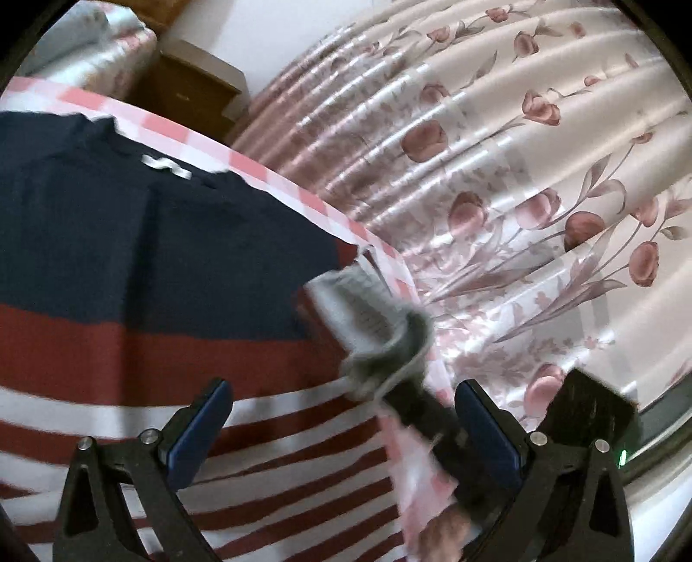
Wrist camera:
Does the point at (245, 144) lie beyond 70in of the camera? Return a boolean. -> false
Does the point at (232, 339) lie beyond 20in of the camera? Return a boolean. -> false
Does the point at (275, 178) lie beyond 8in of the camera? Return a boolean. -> true
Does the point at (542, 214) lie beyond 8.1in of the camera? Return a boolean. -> true
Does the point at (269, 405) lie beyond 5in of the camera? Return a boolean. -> true
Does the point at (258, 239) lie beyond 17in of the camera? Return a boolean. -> false
